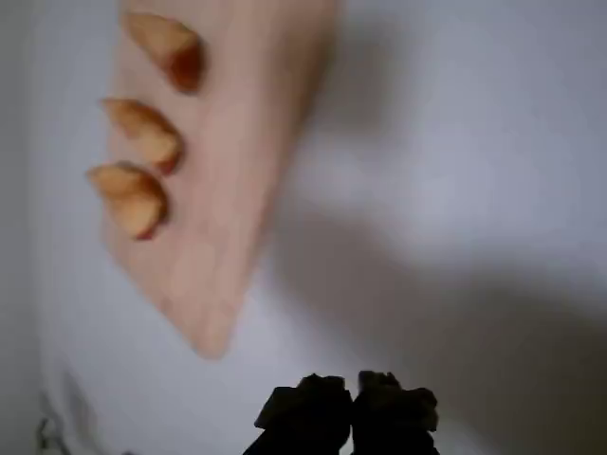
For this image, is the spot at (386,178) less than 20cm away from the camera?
Yes.
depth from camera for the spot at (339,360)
Roughly 13cm.
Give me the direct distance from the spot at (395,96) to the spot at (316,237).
Roughly 5cm.
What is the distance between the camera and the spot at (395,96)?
Roughly 10cm.
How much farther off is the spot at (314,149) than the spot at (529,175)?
Roughly 3cm.
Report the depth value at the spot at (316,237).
Roughly 13cm.
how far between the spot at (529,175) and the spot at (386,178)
Roughly 4cm.
